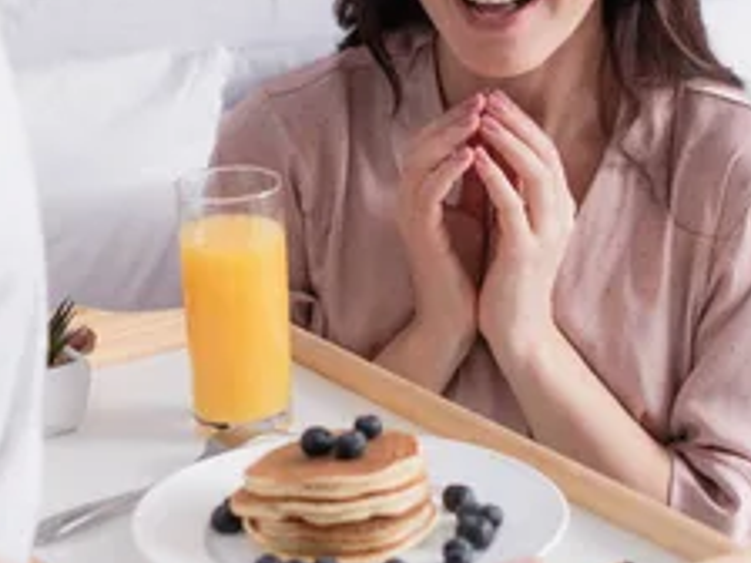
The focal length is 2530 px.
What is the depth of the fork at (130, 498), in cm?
145.4
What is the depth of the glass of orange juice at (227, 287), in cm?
161.6
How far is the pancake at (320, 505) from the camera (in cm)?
136.6
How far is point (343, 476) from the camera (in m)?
1.39
